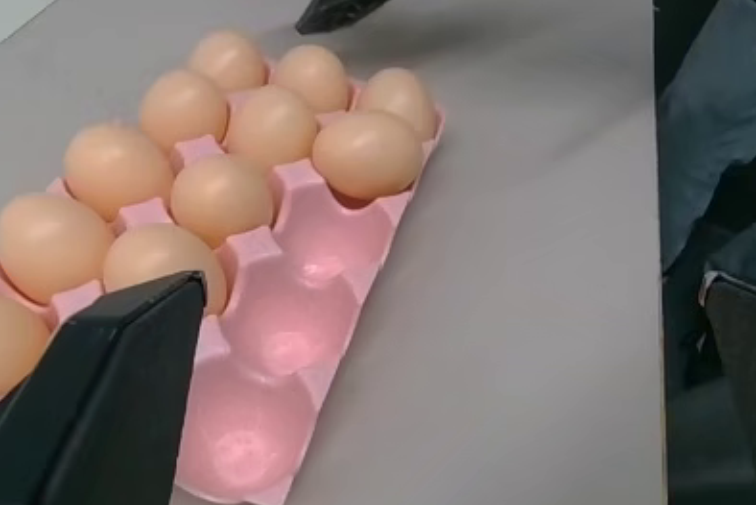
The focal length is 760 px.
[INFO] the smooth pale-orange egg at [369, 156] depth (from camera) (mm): 306
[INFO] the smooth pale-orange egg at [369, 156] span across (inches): 1.8
